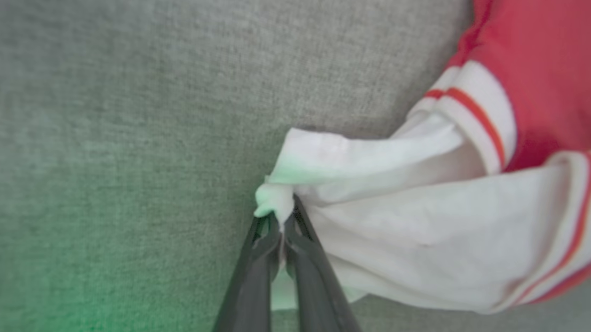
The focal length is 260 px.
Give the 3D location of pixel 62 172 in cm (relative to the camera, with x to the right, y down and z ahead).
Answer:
(-6.4, 0.2, 6.8)

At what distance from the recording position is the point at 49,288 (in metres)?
0.071

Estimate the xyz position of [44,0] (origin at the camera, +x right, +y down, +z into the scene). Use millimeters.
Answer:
(-64, -42, 60)

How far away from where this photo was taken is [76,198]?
2.76 inches

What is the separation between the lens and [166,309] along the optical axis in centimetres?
8.5

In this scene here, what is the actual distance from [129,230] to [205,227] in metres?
0.022

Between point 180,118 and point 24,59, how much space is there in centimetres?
4.1

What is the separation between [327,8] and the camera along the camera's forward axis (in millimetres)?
77

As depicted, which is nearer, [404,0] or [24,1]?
[24,1]

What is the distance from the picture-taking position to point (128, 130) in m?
0.070

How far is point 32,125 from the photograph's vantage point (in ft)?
0.208

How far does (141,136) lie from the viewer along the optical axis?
7.1cm

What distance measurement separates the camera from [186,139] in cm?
7.4

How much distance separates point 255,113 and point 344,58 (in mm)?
32

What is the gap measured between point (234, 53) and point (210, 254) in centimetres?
6.2

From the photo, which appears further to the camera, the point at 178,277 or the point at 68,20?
the point at 178,277

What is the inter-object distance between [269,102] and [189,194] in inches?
1.44

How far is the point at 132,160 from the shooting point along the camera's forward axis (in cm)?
7.2

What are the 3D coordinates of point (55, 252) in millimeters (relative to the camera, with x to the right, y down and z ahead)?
(-69, 25, 71)

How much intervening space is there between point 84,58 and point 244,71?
42 mm
